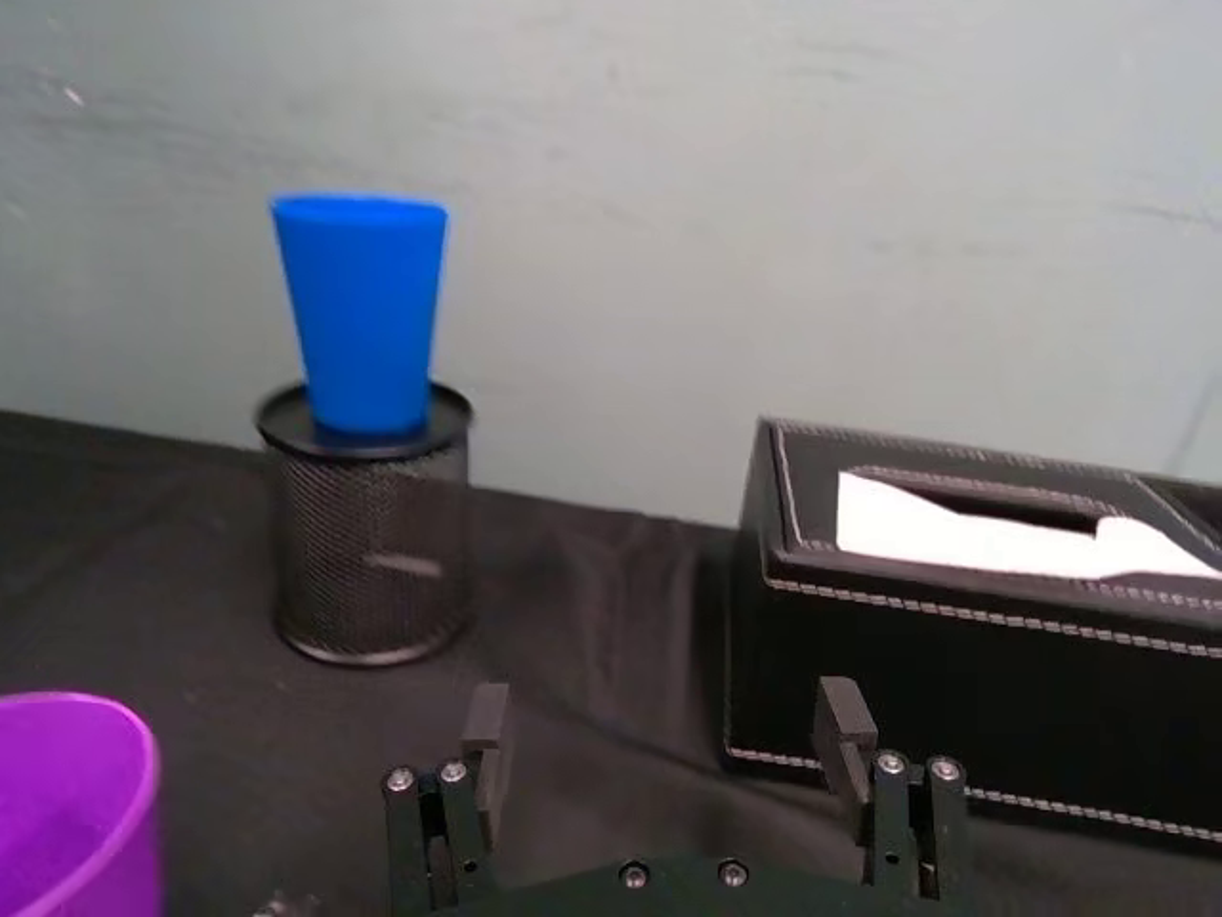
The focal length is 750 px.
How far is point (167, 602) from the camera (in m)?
0.331
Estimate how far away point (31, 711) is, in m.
0.168
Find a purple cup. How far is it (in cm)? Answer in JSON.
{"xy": [79, 755], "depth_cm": 17.5}
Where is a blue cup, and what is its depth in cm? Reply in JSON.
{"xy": [363, 256], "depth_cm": 25.2}
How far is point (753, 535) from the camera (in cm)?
30.1
